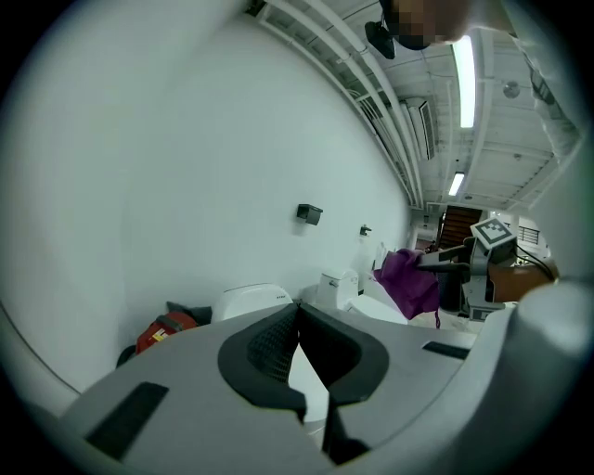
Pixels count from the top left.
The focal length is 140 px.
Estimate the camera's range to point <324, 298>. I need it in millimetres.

Approx. 1075 mm

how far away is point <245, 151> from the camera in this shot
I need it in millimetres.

Approx. 743 mm

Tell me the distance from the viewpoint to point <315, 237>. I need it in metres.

Approx. 1.256 m

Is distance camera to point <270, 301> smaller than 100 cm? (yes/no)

Yes

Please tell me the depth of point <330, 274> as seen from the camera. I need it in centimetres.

Approx. 108.5 cm

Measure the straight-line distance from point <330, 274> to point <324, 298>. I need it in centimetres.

Approx. 20.8 cm

